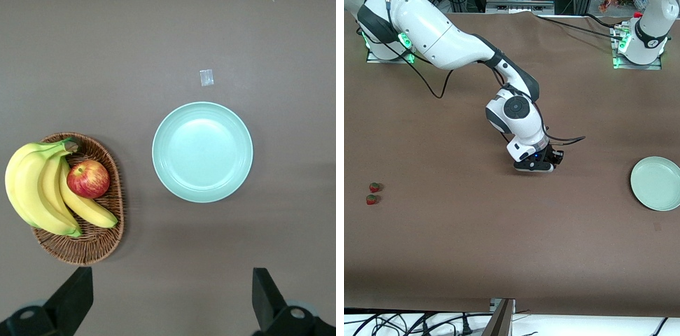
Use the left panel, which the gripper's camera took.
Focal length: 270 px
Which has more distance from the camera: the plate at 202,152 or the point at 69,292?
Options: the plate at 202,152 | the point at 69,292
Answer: the plate at 202,152
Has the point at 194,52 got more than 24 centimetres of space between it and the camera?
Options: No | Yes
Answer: Yes
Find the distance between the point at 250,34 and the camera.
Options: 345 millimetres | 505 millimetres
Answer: 505 millimetres
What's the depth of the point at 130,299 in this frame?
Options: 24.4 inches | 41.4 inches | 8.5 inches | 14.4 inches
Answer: 24.4 inches
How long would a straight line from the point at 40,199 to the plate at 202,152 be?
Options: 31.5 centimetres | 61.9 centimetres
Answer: 31.5 centimetres
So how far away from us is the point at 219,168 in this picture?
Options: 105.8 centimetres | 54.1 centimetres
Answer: 54.1 centimetres
